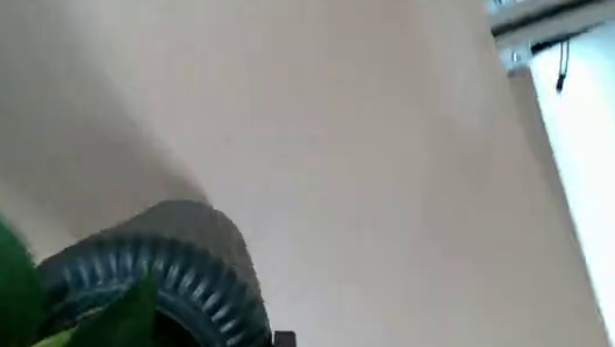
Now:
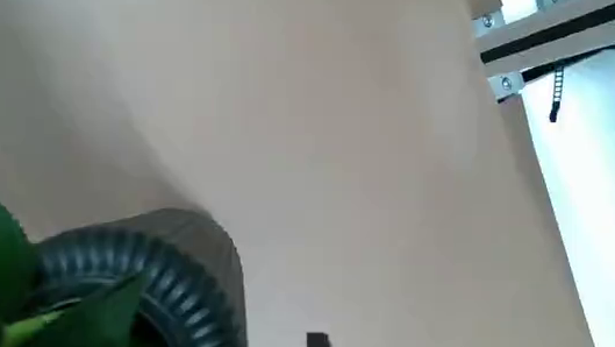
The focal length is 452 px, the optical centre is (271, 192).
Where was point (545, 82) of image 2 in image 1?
[553, 53]
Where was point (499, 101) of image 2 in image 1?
[509, 75]
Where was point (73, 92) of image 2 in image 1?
[121, 78]
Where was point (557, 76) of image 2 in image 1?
[563, 47]
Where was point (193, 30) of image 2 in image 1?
[225, 18]
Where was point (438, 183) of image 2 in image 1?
[452, 152]
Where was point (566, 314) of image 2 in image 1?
[571, 271]
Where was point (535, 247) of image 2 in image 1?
[542, 210]
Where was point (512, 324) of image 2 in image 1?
[520, 280]
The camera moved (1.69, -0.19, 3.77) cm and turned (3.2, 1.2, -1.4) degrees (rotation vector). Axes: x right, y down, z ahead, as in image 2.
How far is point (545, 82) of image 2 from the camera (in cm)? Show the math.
Same point in image 1: (553, 53)
Lens distortion: small
Without the rotation = (553, 53) rotated by (-3.2, -1.2, 1.4) degrees = (539, 88)
Disparity in x = 539 - 545 = -6 px, too small to triangulate
Depth ~ 43.6 cm
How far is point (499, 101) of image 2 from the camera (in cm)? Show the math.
Same point in image 1: (509, 75)
Lens distortion: small
Without the rotation = (509, 75) rotated by (-3.2, -1.2, 1.4) degrees = (497, 108)
Disparity in y = 108 - 101 = 7 px, too small to triangulate
Depth ~ 41.8 cm
